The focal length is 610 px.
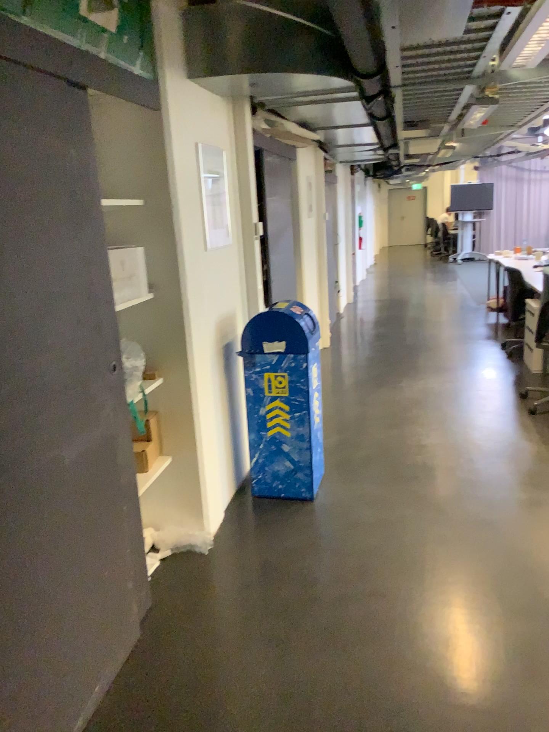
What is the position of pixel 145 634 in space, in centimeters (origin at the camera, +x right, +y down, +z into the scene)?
(-50, 108, 237)

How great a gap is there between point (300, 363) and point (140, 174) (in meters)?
1.31

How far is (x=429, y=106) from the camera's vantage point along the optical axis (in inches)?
138

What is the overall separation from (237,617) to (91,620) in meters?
0.64

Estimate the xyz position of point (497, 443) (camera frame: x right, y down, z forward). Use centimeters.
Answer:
(148, 56, 402)

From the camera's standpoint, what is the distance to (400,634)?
2283 millimetres

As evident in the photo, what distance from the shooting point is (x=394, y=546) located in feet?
9.48

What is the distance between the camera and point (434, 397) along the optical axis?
4.95 meters

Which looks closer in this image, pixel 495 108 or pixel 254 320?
pixel 254 320

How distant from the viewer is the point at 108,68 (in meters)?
2.07

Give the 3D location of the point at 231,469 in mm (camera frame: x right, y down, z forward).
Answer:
(-253, 675, 3695)

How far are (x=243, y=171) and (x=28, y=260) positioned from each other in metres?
2.26

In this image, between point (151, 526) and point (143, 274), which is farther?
point (151, 526)

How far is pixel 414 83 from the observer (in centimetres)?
281

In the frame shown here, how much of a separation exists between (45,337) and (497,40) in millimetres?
1792

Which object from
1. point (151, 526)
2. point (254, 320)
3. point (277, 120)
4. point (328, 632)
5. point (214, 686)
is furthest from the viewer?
point (277, 120)

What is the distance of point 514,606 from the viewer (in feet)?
7.88

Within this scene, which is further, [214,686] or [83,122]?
[214,686]

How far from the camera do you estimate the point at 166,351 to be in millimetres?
2836

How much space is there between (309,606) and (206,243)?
72.0 inches

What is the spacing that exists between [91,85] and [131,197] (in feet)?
2.21

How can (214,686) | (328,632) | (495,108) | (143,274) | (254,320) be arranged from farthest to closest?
(495,108), (254,320), (143,274), (328,632), (214,686)

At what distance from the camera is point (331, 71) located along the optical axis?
2.99m
